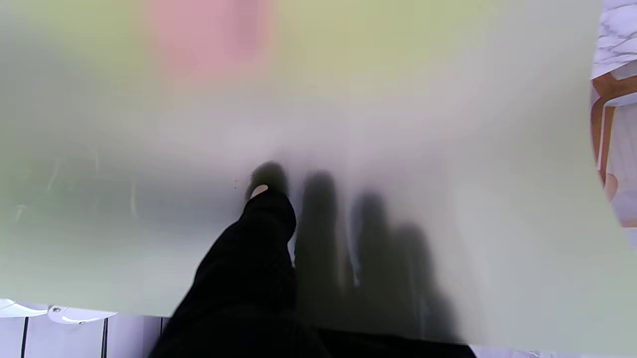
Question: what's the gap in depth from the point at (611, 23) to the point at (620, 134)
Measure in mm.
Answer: Approx. 149 mm.

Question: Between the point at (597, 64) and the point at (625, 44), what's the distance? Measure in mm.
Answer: Approx. 37 mm.

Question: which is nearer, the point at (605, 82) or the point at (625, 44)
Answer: The point at (625, 44).

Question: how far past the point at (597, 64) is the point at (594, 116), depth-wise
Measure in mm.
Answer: Approx. 111 mm.

